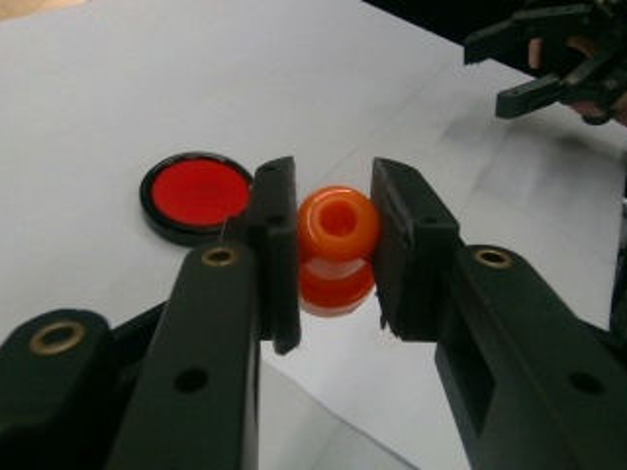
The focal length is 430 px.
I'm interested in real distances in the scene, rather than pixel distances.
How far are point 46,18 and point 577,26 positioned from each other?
429 mm

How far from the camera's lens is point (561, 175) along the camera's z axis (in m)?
0.365

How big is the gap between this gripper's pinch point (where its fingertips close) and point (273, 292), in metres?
0.030

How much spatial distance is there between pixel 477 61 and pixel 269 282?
13.41 inches

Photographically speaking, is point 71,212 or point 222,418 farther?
point 71,212

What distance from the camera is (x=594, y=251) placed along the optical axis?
30.7cm

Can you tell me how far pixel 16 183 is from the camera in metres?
0.236

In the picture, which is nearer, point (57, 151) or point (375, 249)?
point (375, 249)

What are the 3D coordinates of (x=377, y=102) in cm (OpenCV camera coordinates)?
(5.6, -11.8, 38.0)

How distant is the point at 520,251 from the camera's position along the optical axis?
0.290 meters

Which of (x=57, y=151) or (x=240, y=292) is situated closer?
(x=240, y=292)

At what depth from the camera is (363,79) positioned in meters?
0.402

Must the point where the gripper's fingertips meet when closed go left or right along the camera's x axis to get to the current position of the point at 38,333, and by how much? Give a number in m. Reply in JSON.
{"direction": "left", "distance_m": 0.041}

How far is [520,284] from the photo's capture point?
0.232 feet

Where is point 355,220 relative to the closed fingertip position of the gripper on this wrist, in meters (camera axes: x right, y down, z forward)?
(0.008, 0.001, -0.005)

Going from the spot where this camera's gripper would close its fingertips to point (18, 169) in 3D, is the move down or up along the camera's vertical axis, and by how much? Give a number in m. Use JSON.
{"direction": "up", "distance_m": 0.034}

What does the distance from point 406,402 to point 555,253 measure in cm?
16.9

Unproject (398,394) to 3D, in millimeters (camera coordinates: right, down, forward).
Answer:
(40, 76, 202)

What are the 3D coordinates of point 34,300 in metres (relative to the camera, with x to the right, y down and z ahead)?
(-0.130, 0.031, 0.193)

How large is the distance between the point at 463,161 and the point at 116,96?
0.271m

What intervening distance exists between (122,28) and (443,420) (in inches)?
15.51

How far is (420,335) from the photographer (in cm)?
9.1

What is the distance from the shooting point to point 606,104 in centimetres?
28.9

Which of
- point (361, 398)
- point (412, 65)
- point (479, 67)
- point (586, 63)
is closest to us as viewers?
point (361, 398)

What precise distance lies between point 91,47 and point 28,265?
0.220m

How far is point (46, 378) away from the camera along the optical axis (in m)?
0.051

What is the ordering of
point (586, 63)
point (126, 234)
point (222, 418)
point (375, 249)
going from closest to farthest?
point (222, 418), point (375, 249), point (126, 234), point (586, 63)
